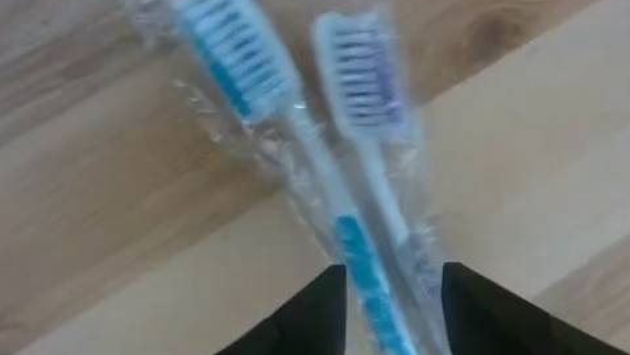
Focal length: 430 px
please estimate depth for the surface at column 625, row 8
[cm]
About 12 centimetres.
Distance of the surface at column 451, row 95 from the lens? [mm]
About 119 millimetres.
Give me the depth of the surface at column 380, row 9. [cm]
About 11 centimetres.
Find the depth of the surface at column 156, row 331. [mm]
About 124 millimetres.
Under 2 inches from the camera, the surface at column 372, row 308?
No.
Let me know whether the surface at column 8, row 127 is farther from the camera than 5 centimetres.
Yes.
